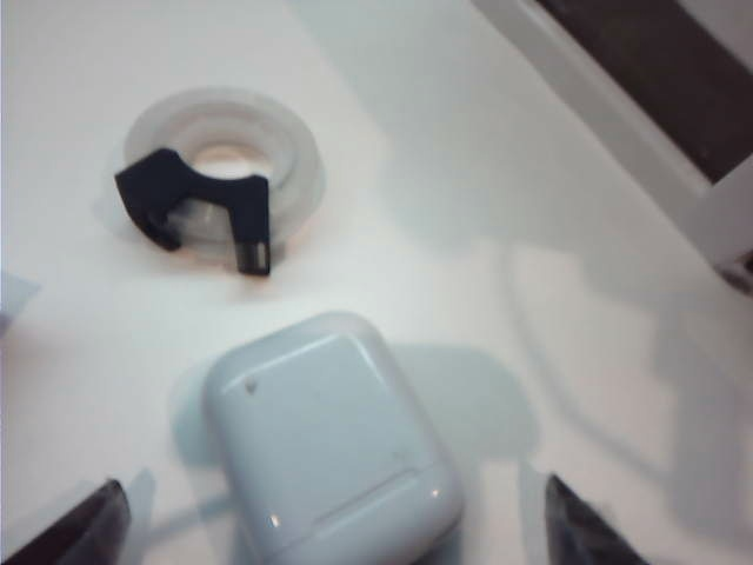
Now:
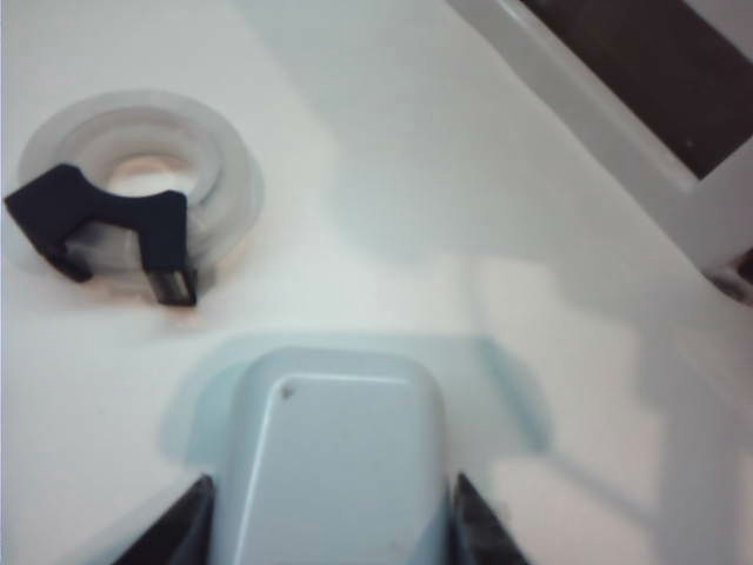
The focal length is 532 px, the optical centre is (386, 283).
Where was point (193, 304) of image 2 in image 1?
[267, 274]
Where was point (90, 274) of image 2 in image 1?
[179, 244]
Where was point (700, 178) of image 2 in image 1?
[713, 183]
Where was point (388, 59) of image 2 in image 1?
[434, 67]
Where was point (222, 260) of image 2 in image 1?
[289, 240]
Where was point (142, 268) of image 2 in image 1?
[233, 240]
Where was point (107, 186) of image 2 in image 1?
[198, 169]
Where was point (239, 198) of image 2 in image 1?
[308, 184]
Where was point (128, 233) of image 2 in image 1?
[219, 210]
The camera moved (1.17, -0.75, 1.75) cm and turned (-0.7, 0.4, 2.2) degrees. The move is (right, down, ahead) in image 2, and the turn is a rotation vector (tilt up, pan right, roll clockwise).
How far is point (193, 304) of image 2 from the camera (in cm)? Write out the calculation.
In image 1: (267, 274)
Lens distortion: small
Without the rotation = (267, 274) rotated by (0.7, -0.4, -2.2) degrees = (263, 272)
Parallax in x = 263 - 193 = 70 px
Pixels from centre = 263 - 386 = -123 px
Depth = (focal length * move right - pixels from centre * move ahead) / parallax = (532 * 1.17 - (-123) * 1.75) / 70 = (622.44 - (-215.25)) / 70 = 837.69 / 70 = 12.0 cm
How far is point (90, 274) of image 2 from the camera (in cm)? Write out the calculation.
In image 1: (179, 244)
Lens distortion: small
Without the rotation = (179, 244) rotated by (0.7, -0.4, -2.2) degrees = (173, 245)
Parallax in x = 173 - 90 = 83 px
Pixels from centre = 173 - 386 = -213 px
Depth = (focal length * move right - pixels from centre * move ahead) / parallax = (532 * 1.17 - (-213) * 1.75) / 83 = (622.44 - (-372.75)) / 83 = 995.19 / 83 = 12.0 cm
